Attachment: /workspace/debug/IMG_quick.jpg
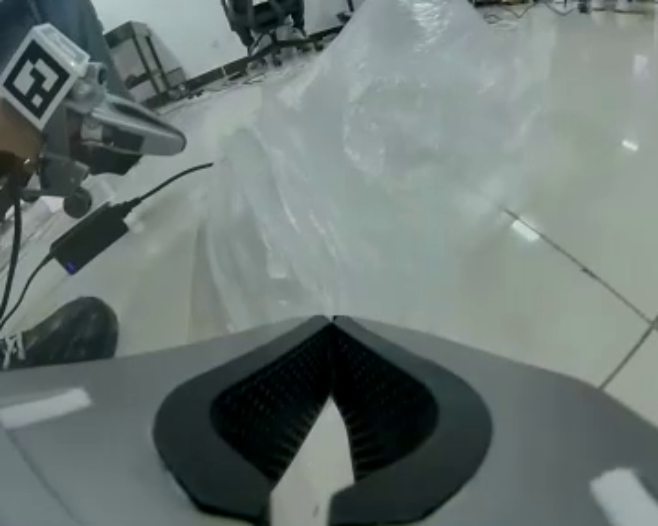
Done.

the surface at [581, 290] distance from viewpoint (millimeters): 148
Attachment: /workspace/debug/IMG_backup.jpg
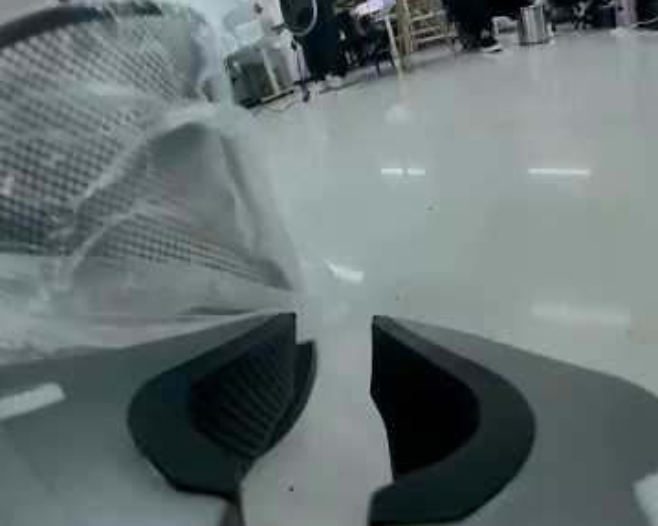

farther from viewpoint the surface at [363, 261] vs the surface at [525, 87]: surface at [525, 87]
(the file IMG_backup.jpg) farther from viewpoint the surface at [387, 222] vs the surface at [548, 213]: surface at [387, 222]
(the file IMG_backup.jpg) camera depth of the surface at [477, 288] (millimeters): 253
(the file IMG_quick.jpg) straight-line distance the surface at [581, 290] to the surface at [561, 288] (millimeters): 14
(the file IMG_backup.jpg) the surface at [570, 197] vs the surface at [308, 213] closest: surface at [570, 197]
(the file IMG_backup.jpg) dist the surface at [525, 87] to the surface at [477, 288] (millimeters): 852
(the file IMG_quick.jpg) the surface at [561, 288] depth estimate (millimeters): 156
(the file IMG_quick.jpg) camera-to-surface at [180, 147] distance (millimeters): 271
